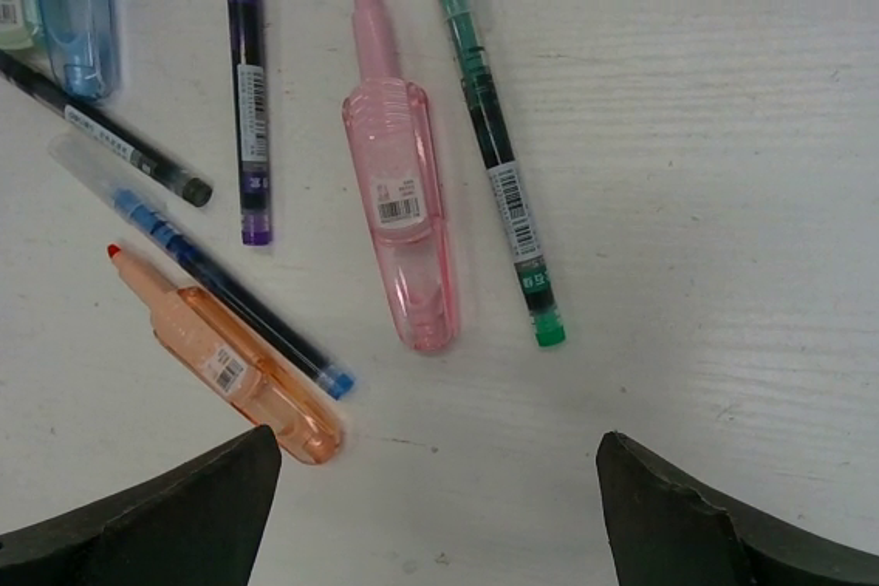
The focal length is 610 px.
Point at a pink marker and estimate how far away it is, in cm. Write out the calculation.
Pixel: (387, 122)
Edge pixels: (359, 181), (436, 169)
Size in pixels = sqrt((436 - 359)^2 + (181 - 169)^2) = 78 px
Real size: about 2.5 cm
Distance = focal length * real size / size in pixels = 610 * 2.5 / 78 = 19.6 cm
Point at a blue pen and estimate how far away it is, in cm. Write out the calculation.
Pixel: (70, 153)
Edge pixels: (56, 139), (349, 391)
Size in pixels = sqrt((349 - 56)^2 + (391 - 139)^2) = 386 px
Real size: about 14.9 cm
Distance = focal length * real size / size in pixels = 610 * 14.9 / 386 = 23.5 cm
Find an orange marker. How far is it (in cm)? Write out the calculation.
Pixel: (198, 331)
Edge pixels: (109, 250), (335, 454)
Size in pixels = sqrt((335 - 109)^2 + (454 - 250)^2) = 304 px
Real size: about 11.8 cm
Distance = focal length * real size / size in pixels = 610 * 11.8 / 304 = 23.7 cm
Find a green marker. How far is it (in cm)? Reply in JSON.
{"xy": [472, 61], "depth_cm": 17.7}
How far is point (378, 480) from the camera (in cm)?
23.9
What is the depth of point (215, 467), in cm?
11.5
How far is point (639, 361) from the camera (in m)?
0.199
